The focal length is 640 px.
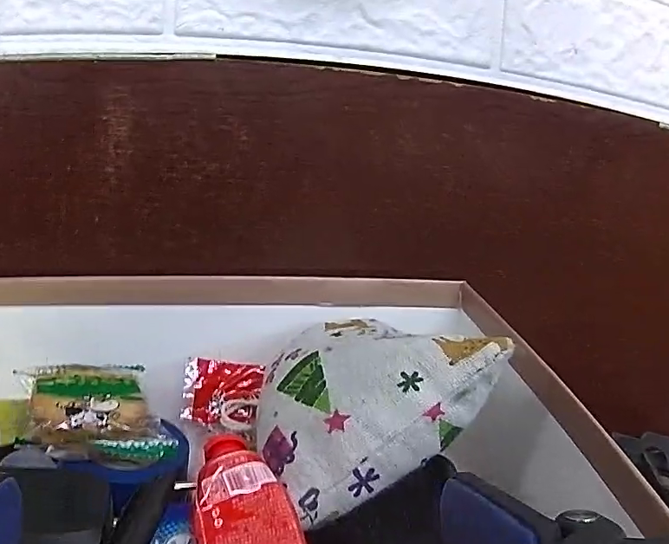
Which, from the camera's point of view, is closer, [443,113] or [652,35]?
[443,113]

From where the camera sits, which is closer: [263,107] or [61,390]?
[61,390]

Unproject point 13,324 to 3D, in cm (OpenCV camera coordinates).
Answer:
(-17.0, 2.6, 31.4)

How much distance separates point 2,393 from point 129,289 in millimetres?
94

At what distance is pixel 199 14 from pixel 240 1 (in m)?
0.024

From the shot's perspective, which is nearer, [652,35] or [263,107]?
[263,107]

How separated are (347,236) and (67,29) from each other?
0.637ft

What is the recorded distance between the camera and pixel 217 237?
338 millimetres

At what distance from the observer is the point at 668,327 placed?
409 mm

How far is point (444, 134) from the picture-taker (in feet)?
1.138

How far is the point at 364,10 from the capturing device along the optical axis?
356 mm

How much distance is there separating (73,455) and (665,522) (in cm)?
21.3

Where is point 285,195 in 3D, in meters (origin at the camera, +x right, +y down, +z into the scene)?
(-0.025, -0.040, 0.339)

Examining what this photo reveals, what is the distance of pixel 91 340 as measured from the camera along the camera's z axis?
32.6cm

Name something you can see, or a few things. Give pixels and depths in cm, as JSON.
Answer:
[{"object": "snack packet", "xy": [87, 411], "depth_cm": 24.1}, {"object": "open cardboard box", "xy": [200, 288], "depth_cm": 33.3}, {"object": "printed cloth pouch", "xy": [373, 402], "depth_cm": 22.7}]

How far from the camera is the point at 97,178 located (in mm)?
318

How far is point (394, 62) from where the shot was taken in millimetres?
368

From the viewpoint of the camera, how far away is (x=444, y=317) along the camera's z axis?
1.166ft
